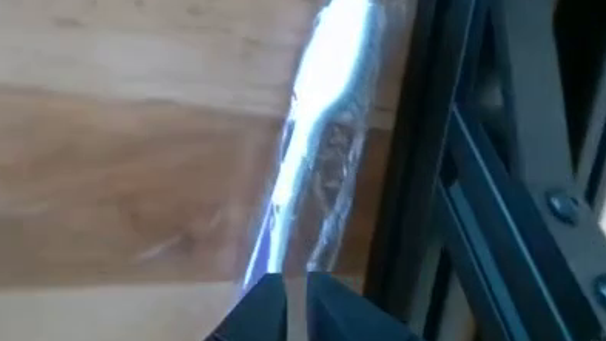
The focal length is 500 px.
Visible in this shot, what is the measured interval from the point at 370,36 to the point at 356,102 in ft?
0.051

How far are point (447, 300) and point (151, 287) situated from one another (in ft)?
0.259

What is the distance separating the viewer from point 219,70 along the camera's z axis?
0.116 metres

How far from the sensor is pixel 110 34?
103 millimetres

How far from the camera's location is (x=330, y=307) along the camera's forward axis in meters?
0.084

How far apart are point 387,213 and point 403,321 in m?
0.029

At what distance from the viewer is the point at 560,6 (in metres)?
0.135

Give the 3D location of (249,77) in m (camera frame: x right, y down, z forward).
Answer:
(-0.013, -0.022, 0.120)

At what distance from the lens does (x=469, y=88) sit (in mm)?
126

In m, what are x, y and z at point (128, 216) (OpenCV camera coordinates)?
(-0.040, 0.011, 0.111)

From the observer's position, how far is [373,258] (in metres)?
0.138

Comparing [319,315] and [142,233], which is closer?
[319,315]

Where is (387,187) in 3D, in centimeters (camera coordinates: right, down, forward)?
(2.2, 0.5, 13.6)

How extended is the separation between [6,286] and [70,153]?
3.2 centimetres

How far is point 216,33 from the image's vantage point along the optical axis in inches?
4.48

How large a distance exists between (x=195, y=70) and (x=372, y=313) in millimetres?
66

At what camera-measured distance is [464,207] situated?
124 mm

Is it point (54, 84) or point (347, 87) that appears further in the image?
point (347, 87)

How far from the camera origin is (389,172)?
135 mm

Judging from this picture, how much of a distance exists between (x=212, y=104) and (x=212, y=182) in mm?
19
